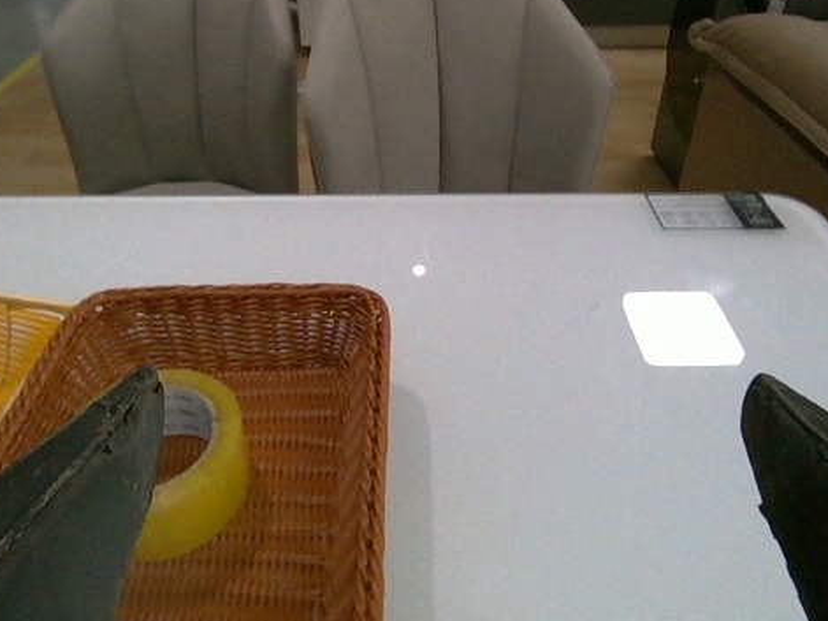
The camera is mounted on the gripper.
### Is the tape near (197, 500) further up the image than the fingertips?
No

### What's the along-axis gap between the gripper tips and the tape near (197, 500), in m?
0.199 m

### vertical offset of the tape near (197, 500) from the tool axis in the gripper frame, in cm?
Down: 26.9 cm

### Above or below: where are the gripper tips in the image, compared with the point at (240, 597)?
Above

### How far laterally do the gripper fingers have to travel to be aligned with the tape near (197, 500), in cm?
Left: 12.5 cm

